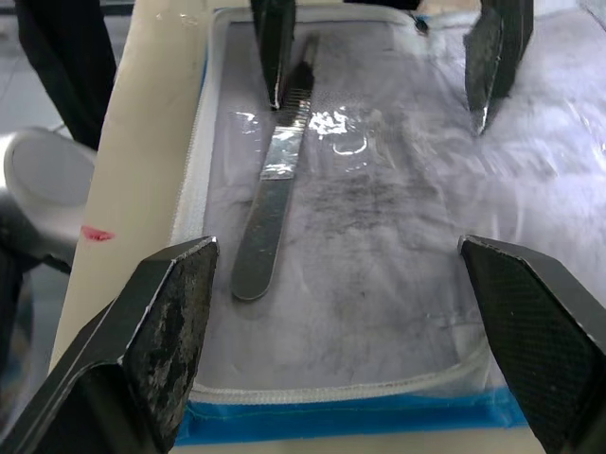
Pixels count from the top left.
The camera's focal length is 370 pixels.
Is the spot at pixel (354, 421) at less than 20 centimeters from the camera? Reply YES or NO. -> YES
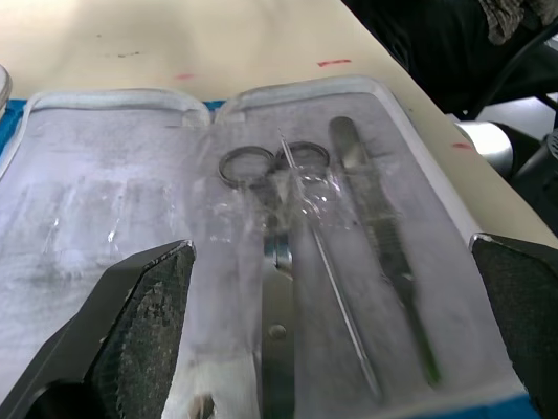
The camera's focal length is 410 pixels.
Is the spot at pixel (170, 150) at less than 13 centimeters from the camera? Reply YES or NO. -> NO
